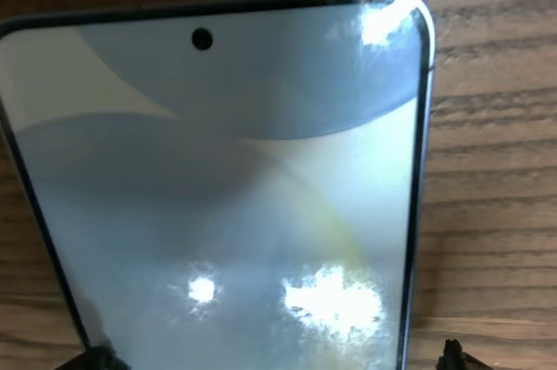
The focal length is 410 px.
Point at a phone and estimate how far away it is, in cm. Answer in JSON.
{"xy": [213, 124], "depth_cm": 7.2}
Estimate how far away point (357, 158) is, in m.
0.074
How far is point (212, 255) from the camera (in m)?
0.084
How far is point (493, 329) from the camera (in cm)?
10.8
